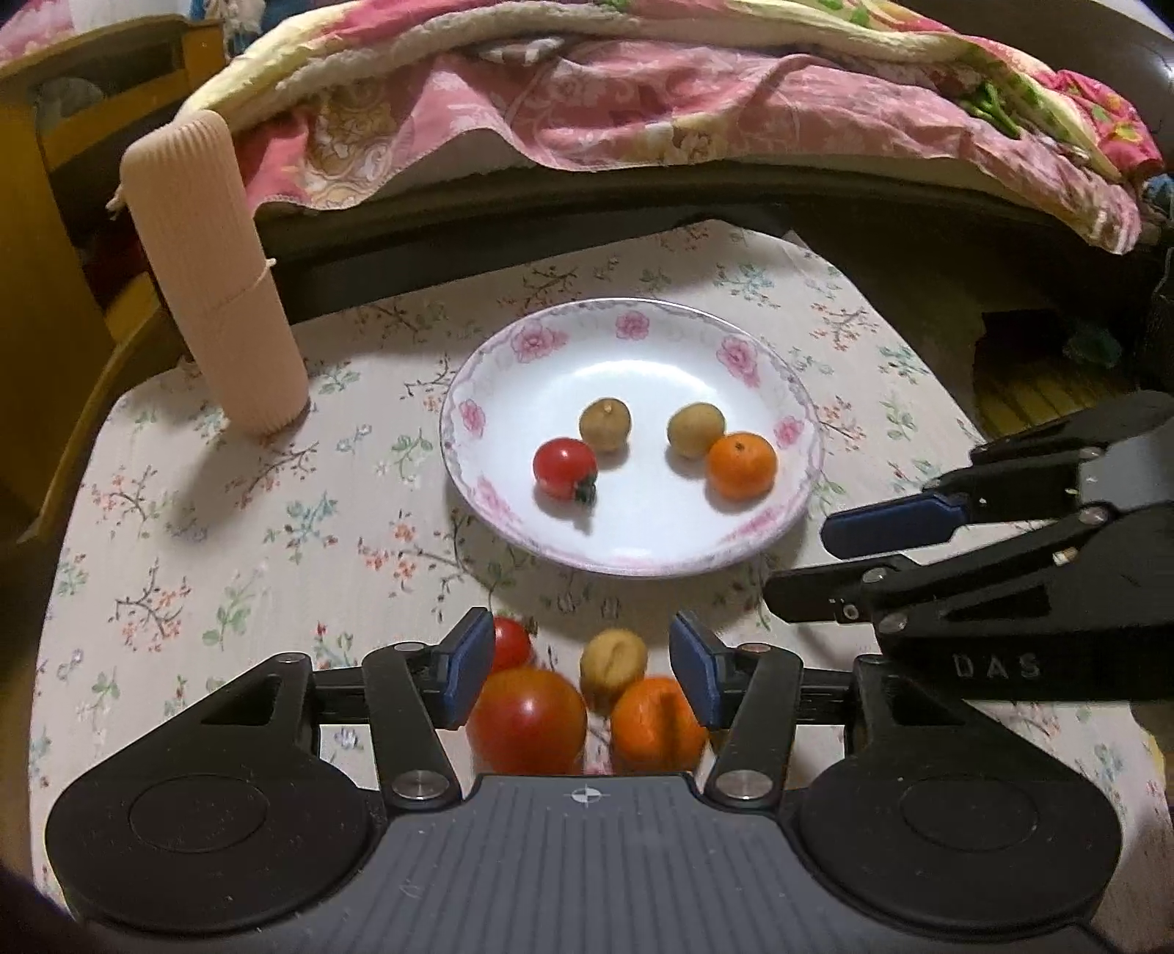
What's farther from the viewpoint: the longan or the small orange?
the small orange

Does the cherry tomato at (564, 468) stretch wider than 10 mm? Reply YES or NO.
YES

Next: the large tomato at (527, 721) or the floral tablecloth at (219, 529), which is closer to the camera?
the large tomato

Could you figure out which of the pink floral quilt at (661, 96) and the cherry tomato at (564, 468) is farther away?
the pink floral quilt

